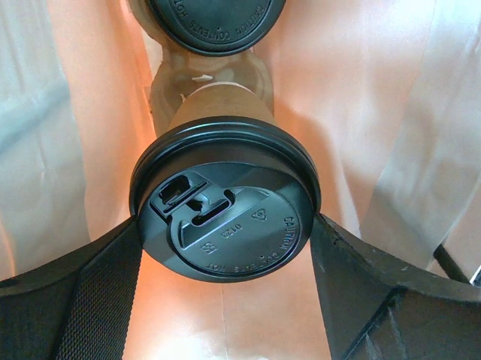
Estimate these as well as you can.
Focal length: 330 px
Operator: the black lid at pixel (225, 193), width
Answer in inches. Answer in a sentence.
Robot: The physical width of the black lid at pixel (225, 193) comes out to 3.2 inches.
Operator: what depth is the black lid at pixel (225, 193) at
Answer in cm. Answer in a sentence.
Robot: The z-distance from the camera to the black lid at pixel (225, 193) is 13.0 centimetres.
